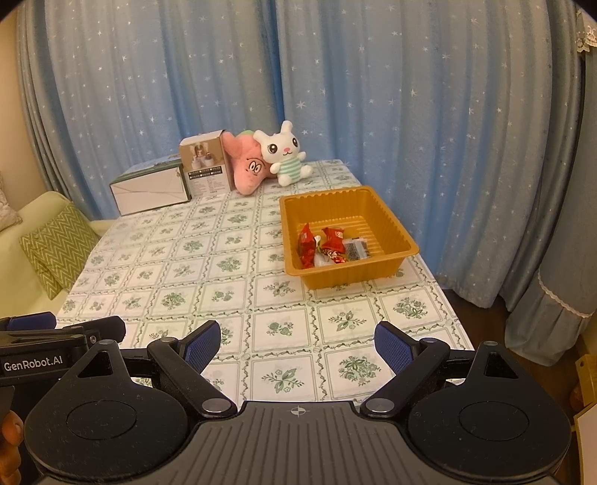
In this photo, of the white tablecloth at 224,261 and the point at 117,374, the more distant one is the white tablecloth at 224,261.
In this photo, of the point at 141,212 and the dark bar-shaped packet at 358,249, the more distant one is the point at 141,212.
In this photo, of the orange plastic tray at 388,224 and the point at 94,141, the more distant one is the point at 94,141.
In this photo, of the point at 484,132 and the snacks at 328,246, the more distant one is the point at 484,132.
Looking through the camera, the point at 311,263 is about 49.1cm away.
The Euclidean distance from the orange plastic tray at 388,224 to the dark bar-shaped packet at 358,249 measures 7.9cm.
